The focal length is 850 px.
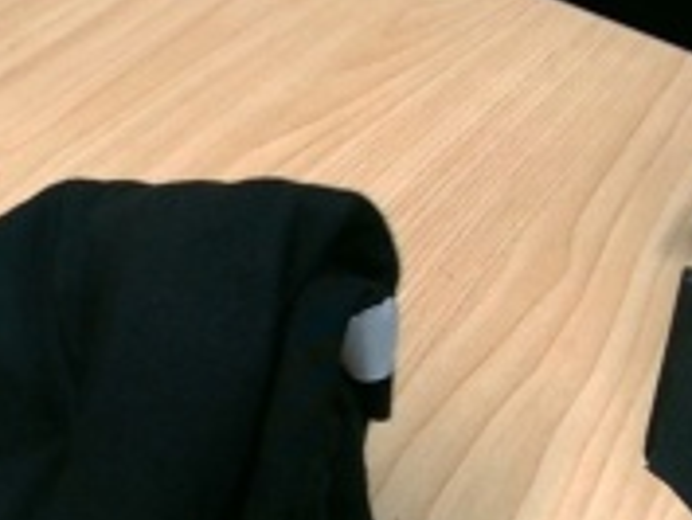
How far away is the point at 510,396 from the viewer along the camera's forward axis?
0.258m

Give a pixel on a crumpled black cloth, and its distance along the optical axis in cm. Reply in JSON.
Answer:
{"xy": [154, 420], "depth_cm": 14.2}

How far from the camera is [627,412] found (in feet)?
0.857

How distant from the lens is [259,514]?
0.144 metres

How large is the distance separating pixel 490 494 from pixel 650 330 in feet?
0.272

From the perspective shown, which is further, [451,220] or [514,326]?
[451,220]

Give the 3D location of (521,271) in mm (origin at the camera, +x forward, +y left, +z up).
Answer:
(292, -56, -4)

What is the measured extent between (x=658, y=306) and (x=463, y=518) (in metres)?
0.104

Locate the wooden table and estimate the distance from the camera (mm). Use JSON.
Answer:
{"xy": [463, 48], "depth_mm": 369}

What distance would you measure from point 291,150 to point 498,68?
100 mm

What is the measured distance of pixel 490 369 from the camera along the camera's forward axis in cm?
26.4

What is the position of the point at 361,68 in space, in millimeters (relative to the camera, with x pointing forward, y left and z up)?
(352, -5, 77)

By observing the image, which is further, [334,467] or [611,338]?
[611,338]

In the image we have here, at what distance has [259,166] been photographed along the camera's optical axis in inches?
12.13

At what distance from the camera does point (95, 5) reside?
36.0 cm

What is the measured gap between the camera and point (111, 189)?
0.708ft

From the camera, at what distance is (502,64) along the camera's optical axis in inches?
14.37

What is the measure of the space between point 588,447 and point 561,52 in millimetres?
186

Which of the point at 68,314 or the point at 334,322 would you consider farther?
the point at 68,314
